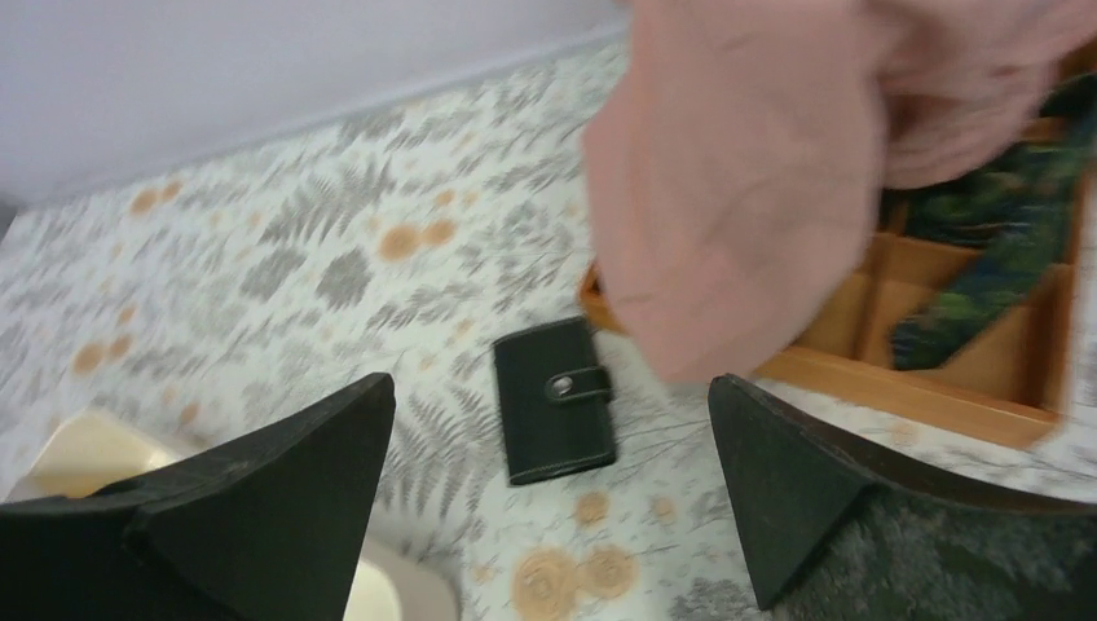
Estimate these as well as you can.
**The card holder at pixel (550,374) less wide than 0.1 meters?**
yes

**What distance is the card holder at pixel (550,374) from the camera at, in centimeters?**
38.1 centimeters

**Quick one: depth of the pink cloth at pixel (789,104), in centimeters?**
21.7 centimeters

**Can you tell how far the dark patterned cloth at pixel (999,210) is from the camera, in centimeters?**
28.9 centimeters

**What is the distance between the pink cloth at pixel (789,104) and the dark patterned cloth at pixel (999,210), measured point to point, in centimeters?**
16.0 centimeters

